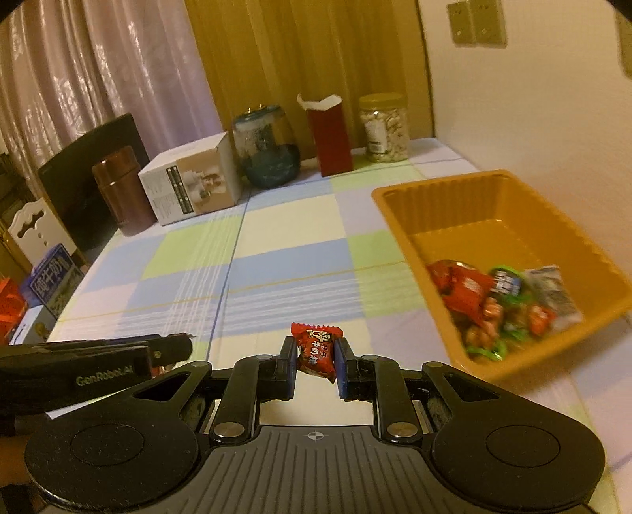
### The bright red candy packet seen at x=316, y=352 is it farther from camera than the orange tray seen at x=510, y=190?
No.

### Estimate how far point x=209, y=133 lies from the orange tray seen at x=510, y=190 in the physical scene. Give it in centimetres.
~147 centimetres.

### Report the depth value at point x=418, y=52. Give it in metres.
~0.51 metres.

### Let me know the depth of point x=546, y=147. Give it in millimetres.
~280 millimetres.

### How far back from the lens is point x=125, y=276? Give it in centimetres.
~47 centimetres.

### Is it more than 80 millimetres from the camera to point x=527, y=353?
Yes.

